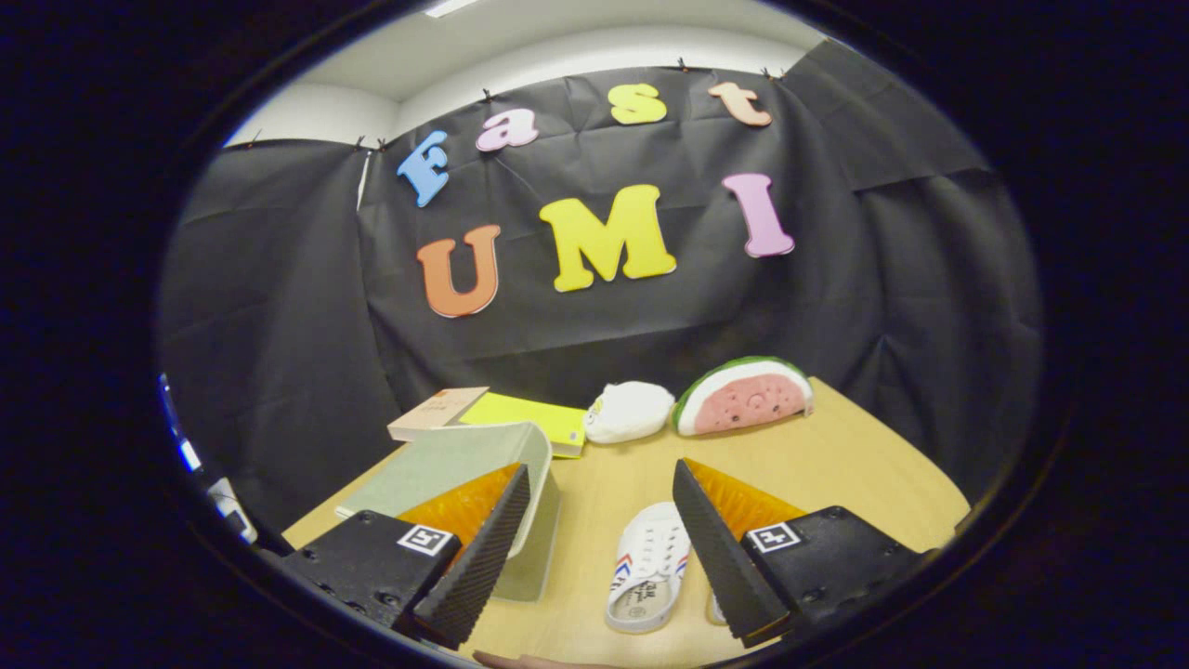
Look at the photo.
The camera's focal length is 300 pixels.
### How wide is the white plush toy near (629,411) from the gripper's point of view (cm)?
18.8 cm

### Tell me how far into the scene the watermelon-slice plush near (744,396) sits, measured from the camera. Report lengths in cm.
51.2 cm

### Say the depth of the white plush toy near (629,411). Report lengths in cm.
55.8 cm

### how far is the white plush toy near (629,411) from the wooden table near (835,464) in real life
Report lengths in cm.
40.3 cm

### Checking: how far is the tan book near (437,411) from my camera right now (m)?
0.590 m

